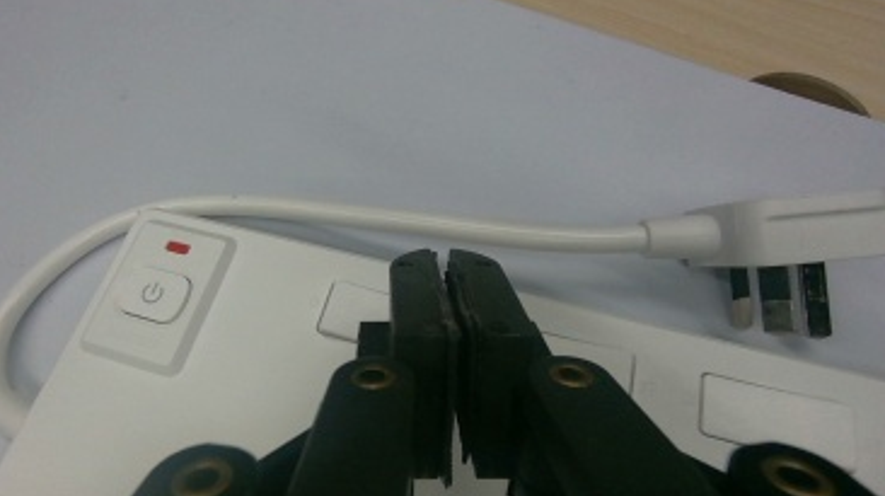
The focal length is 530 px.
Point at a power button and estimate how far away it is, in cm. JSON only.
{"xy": [153, 293], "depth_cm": 13.5}
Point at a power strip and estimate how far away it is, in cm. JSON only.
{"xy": [211, 342], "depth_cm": 12.9}
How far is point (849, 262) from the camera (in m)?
0.150
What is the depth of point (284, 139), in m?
0.188
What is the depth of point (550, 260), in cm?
15.9
